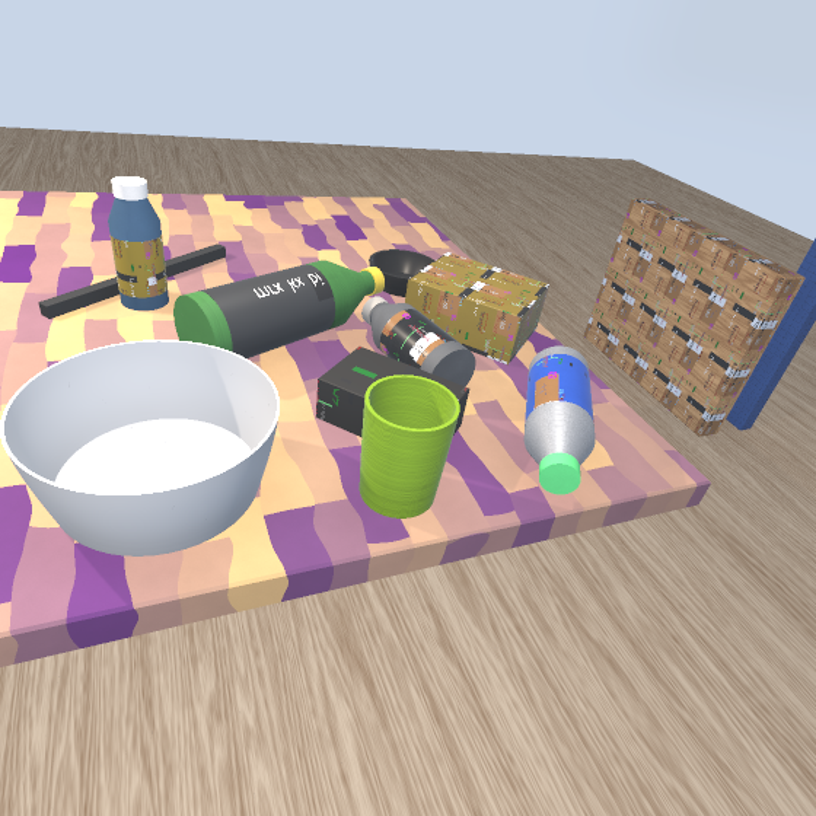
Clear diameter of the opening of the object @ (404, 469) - 0.059 m
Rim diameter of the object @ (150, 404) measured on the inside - 0.160 m
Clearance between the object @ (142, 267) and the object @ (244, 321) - 0.082 m
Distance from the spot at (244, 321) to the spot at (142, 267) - 0.149 m
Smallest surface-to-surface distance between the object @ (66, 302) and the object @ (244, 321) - 0.128 m
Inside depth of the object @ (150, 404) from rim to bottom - 0.063 m
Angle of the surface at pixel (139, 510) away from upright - 10°
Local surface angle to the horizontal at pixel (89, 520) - 78°
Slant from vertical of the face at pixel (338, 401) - 0°
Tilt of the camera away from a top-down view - 54°
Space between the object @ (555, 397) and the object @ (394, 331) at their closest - 0.050 m
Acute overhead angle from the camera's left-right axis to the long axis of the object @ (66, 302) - 59°
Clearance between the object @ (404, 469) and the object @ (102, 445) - 0.056 m
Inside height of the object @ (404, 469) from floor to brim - 0.079 m
